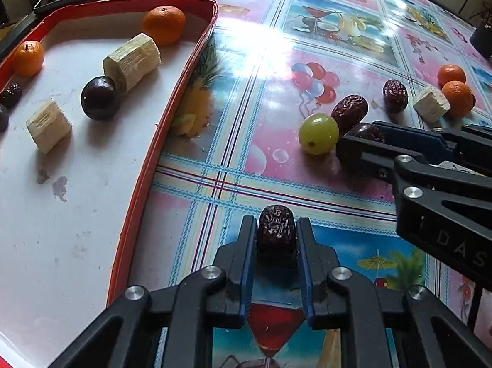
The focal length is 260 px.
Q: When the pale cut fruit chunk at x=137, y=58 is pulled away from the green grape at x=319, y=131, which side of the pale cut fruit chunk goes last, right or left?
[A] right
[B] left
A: [A]
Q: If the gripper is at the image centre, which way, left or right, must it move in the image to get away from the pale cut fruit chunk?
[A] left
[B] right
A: [B]
